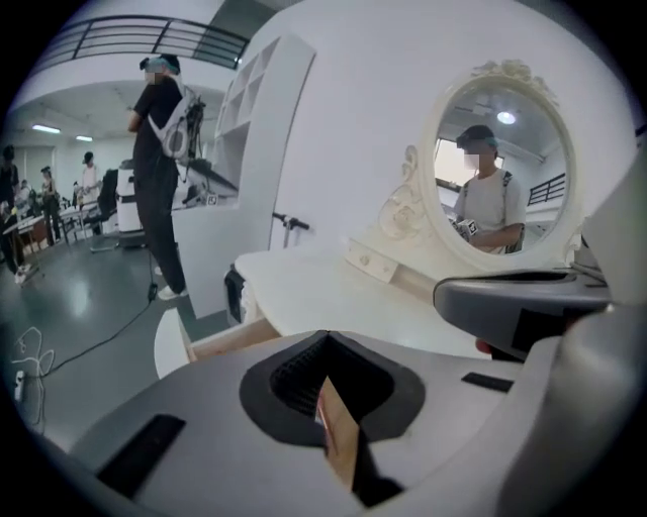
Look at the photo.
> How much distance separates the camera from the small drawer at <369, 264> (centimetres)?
44.4 centimetres.
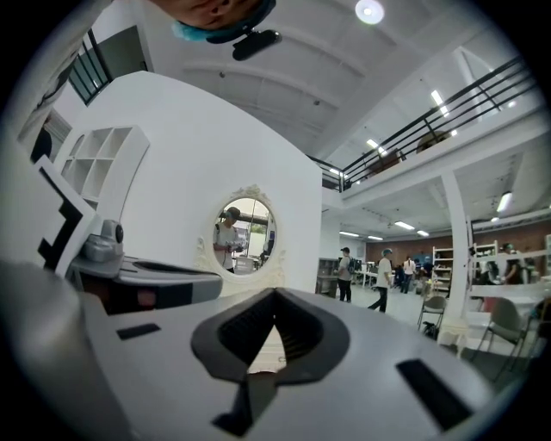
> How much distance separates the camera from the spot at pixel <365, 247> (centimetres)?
538.9 centimetres.
